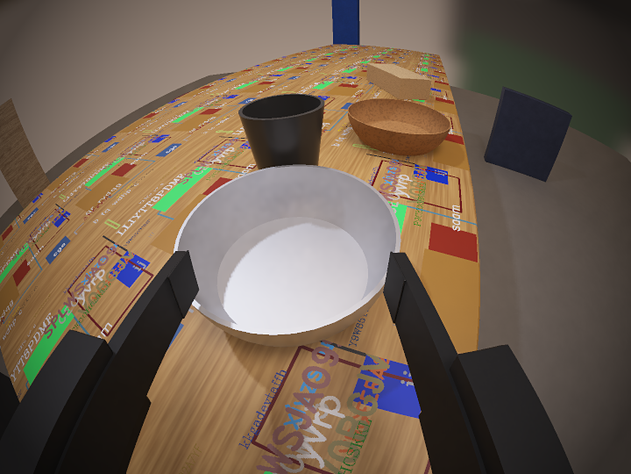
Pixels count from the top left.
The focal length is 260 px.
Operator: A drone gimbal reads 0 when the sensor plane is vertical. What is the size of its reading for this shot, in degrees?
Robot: 46 deg
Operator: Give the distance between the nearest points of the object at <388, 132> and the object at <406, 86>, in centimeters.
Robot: 12.7 cm
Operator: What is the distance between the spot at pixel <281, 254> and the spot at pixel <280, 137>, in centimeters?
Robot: 8.2 cm
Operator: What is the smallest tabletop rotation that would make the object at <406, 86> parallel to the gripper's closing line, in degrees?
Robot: 79 deg
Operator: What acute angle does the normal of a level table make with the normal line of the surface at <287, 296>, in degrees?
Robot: 0 deg
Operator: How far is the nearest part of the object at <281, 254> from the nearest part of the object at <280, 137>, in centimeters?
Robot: 0.9 cm
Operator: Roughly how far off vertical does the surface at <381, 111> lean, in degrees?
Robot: 25 deg
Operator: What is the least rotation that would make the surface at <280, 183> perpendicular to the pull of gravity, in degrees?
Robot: 80 deg
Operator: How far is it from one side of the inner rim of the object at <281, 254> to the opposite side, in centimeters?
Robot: 12.0 cm
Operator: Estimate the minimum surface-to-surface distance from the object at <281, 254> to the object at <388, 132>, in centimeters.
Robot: 11.2 cm
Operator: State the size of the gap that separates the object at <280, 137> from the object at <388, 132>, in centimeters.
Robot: 7.3 cm
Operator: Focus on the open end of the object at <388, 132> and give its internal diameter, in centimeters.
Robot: 12.7 cm
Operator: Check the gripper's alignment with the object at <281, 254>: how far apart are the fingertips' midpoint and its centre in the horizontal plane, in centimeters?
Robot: 4.3 cm
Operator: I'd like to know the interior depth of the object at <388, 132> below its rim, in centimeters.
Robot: 3.0 cm
